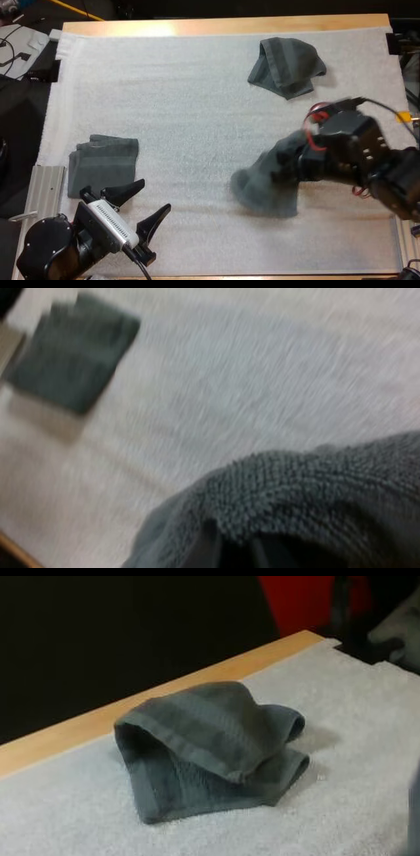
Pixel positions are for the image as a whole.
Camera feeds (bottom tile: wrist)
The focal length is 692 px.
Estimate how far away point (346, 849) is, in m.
0.56
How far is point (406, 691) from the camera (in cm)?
77.0
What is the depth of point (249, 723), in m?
0.62
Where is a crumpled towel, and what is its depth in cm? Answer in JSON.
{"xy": [212, 748], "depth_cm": 59.5}
